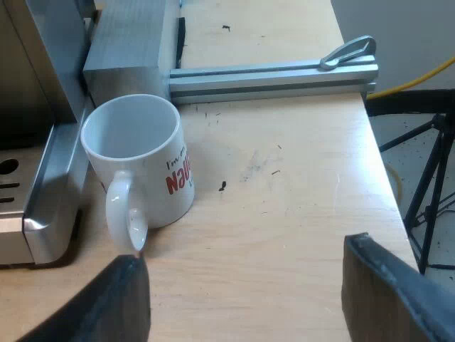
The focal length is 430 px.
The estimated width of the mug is 7.4 cm.
